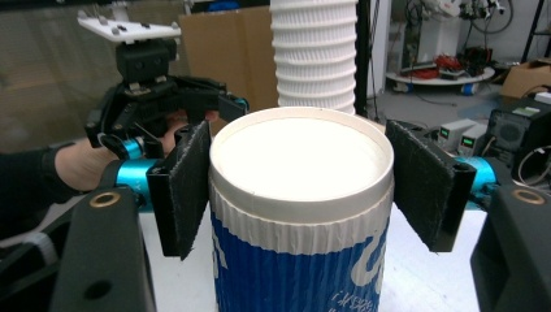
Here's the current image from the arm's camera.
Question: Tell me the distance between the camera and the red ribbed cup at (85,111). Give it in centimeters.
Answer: red ribbed cup not found

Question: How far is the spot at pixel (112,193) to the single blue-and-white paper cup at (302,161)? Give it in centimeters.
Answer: 5.3

